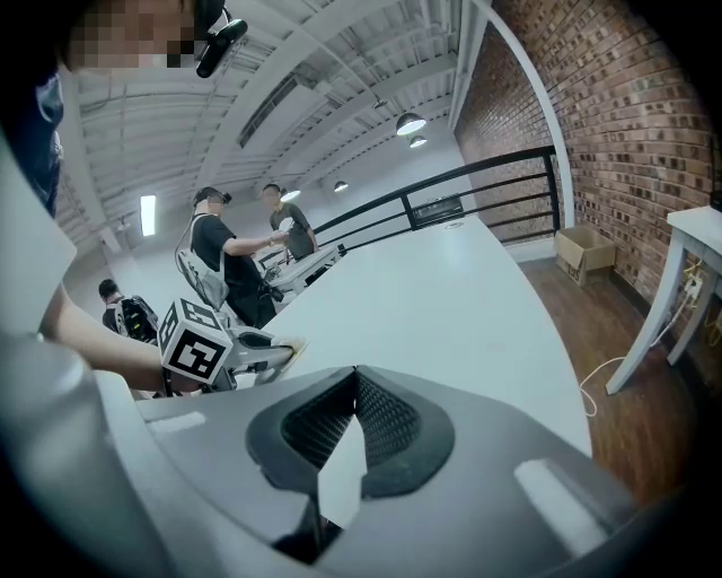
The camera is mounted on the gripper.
### Nearer to camera: the surface at (336, 356), or the surface at (466, 166)?
a. the surface at (466, 166)
b. the surface at (336, 356)
b. the surface at (336, 356)

### Along the viewing direction, how far away is the surface at (482, 247)?
a. 2 in
b. 3 in
c. 6 in
d. 12 in
d. 12 in

### Tell me which of the surface at (454, 262) and the surface at (402, 157) is more distant from the lens.
a. the surface at (402, 157)
b. the surface at (454, 262)
a. the surface at (402, 157)

### So how far away from us is the surface at (369, 185) in this picture?
a. 215 in
b. 415 in
a. 215 in

### From where this photo was taken, how far away is the surface at (209, 222)?
a. 56 in
b. 33 in
b. 33 in

